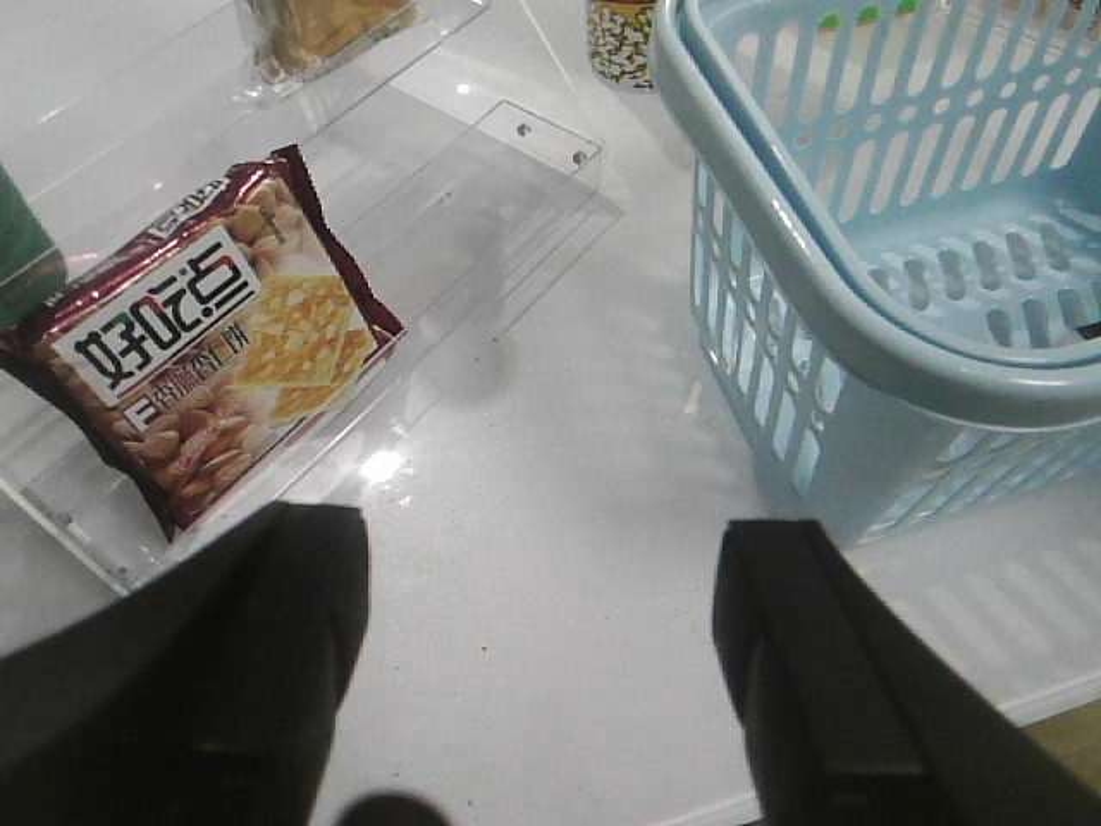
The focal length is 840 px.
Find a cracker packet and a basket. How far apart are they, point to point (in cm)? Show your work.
Cracker packet: pixel (231, 326), depth ≈ 36.3 cm
Basket: pixel (897, 222), depth ≈ 48.8 cm
Gap in the image plane ≈ 34.2 cm
Depth gap = 48.8 - 36.3 = 12.5 cm
Distance = √(gap in the image plane² + depth gap²) = √(34.2² + 12.5²) = 36.4 cm
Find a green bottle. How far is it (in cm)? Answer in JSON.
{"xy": [31, 265], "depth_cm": 33.6}
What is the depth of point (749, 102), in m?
0.285
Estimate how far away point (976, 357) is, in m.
0.229
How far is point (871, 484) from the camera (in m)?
0.324
